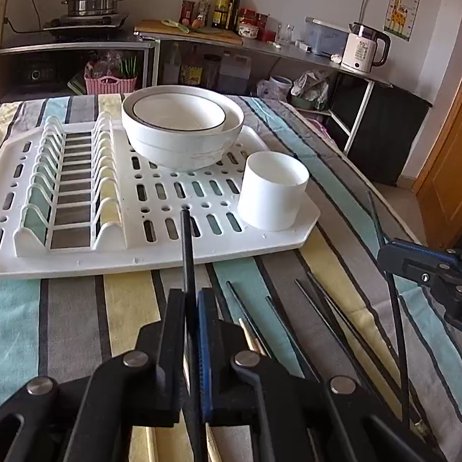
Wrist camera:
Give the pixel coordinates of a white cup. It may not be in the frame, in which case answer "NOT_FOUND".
(x=273, y=191)
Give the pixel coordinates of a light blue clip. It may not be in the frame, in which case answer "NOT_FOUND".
NOT_FOUND
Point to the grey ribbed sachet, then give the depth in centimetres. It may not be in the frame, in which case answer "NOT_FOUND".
NOT_FOUND
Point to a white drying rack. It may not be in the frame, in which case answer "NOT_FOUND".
(x=73, y=259)
